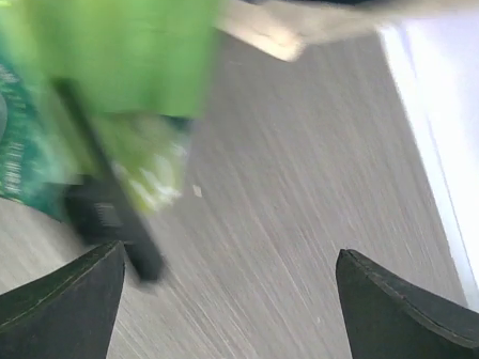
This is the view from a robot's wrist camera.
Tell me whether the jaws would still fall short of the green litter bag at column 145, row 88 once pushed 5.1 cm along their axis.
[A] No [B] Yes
B
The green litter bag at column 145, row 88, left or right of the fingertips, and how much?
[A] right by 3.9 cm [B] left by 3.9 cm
B
